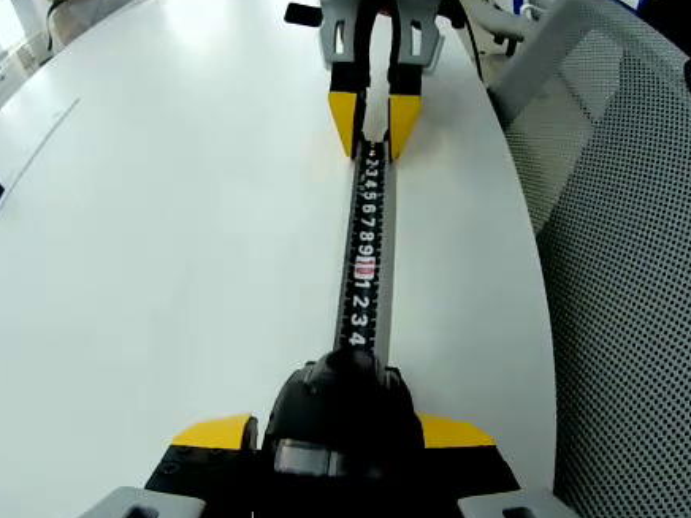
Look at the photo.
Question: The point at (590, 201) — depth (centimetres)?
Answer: Maybe 19.3 centimetres.

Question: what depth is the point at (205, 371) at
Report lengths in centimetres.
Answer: Approximately 16.9 centimetres.

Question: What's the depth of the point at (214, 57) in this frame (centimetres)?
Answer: The depth is 37.1 centimetres.

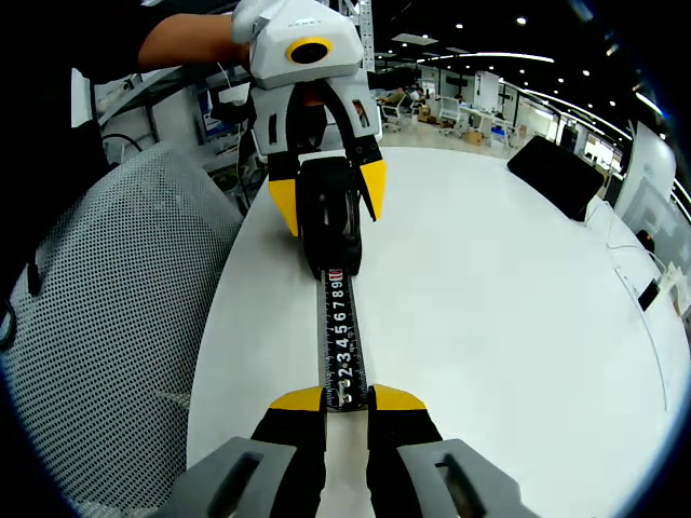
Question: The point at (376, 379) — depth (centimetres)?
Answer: Maybe 13.2 centimetres.

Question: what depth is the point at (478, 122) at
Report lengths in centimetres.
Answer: Approximately 259.6 centimetres.

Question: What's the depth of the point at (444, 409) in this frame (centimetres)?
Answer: The depth is 11.4 centimetres.

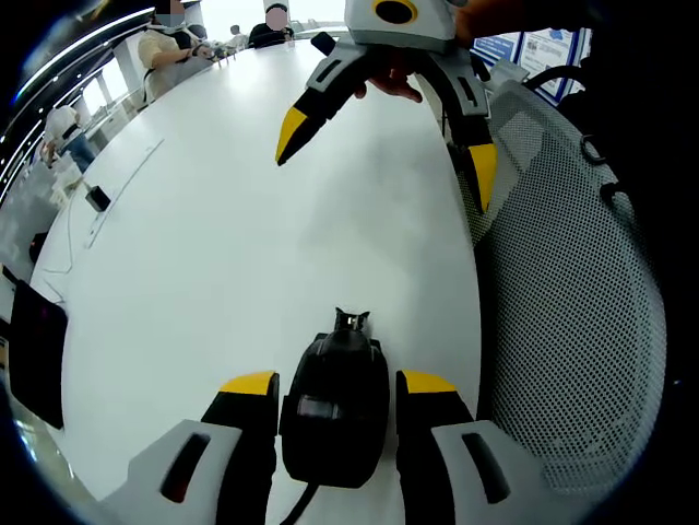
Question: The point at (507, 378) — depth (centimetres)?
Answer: Maybe 15.0 centimetres.

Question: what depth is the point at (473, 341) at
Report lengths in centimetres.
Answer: Approximately 17.0 centimetres.

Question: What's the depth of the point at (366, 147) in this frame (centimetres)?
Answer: The depth is 28.6 centimetres.

